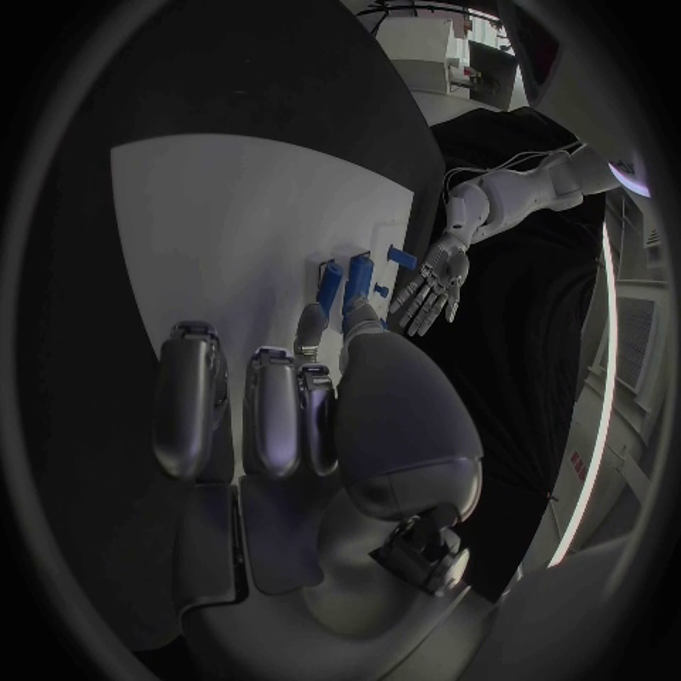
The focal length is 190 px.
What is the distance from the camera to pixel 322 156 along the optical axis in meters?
0.10

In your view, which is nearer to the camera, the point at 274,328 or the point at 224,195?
the point at 224,195

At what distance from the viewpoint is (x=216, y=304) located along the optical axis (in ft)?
0.28

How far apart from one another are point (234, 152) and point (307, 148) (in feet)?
0.16

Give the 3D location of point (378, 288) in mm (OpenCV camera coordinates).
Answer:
(55, -54, 241)

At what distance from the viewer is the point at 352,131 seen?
11.5cm

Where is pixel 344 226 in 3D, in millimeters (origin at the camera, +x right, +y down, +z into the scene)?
(7, -78, 152)

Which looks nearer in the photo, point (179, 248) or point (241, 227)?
point (179, 248)

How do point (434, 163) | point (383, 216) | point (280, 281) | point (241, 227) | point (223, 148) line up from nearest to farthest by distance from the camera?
point (223, 148) < point (241, 227) < point (280, 281) < point (383, 216) < point (434, 163)

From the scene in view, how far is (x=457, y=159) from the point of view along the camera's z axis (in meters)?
0.82

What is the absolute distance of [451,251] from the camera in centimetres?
31.8

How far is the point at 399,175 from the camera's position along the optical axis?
0.21 meters

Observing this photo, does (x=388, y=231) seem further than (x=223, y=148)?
Yes

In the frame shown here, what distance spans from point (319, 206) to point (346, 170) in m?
0.04

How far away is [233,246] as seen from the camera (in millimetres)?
83

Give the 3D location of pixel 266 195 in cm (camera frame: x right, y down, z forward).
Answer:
(-3.7, -6.2, 8.7)

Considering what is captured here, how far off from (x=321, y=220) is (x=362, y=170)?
0.06 meters

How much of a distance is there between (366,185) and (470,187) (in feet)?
1.09

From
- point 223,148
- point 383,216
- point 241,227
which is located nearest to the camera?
point 223,148

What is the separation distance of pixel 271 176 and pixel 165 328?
81 mm

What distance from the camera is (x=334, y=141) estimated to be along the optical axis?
10.7 cm

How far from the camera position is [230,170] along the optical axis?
0.216 feet

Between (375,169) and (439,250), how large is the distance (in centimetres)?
23.0
